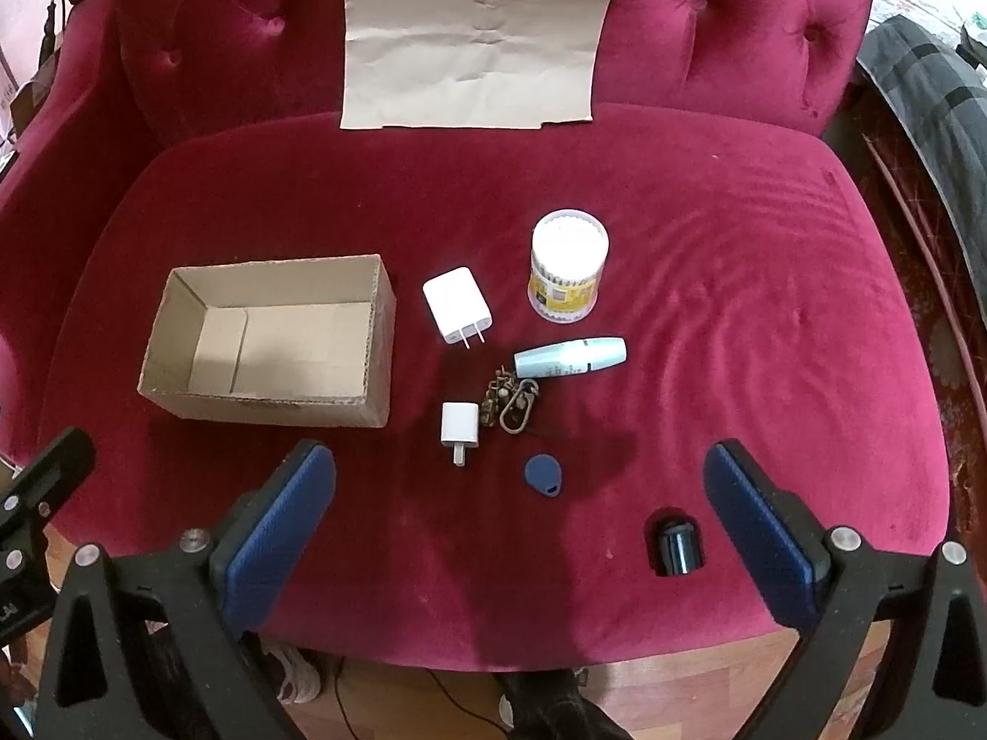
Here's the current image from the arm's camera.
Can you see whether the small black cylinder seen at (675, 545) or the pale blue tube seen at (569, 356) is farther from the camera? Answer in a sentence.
Out of the small black cylinder seen at (675, 545) and the pale blue tube seen at (569, 356), the one further from the camera is the pale blue tube.
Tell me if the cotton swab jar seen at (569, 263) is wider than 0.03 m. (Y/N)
Y
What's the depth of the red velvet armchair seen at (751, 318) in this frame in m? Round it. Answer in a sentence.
The distance between the lens and the red velvet armchair seen at (751, 318) is 0.38 m.
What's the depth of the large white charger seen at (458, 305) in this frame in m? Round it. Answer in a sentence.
The estimated depth of the large white charger seen at (458, 305) from the camera is 0.35 m.
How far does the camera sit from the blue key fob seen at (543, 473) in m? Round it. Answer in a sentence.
In camera coordinates, the blue key fob seen at (543, 473) has a depth of 0.31 m.
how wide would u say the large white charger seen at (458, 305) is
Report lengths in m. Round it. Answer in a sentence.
From the image, the width of the large white charger seen at (458, 305) is estimated at 0.04 m.
